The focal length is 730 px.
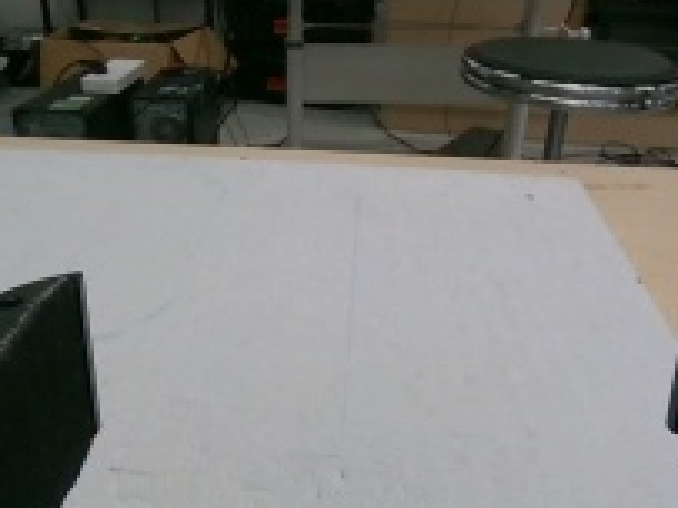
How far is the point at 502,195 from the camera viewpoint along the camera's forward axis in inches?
15.87

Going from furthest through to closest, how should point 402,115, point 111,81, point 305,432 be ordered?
point 402,115, point 111,81, point 305,432

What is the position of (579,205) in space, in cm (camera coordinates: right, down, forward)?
(12.7, -2.5, 39.3)

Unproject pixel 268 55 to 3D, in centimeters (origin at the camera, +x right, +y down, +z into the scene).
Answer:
(-28.2, -78.8, 290.9)

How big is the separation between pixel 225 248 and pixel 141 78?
5.297 feet

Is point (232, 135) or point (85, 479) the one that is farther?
point (232, 135)

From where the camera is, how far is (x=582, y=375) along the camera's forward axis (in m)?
0.254

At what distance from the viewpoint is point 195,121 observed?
5.905 ft

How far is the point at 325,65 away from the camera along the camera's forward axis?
6.174 feet

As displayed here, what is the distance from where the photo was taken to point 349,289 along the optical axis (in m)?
0.303

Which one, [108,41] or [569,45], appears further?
[108,41]

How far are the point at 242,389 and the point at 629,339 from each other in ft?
0.480

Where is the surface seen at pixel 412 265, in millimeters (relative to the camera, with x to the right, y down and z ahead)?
(32, 5, 324)

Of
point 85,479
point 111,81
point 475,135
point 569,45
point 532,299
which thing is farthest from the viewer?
point 475,135

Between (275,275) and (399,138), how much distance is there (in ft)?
7.710

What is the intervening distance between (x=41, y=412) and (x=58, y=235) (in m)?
0.274

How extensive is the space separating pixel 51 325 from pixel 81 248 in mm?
254

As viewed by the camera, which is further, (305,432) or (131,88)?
(131,88)

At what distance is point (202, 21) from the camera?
3.126 m

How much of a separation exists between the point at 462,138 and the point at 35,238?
2.221m

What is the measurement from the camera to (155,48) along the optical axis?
2544mm

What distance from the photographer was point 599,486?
20.6 centimetres

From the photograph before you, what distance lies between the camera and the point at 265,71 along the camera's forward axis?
9.650 feet
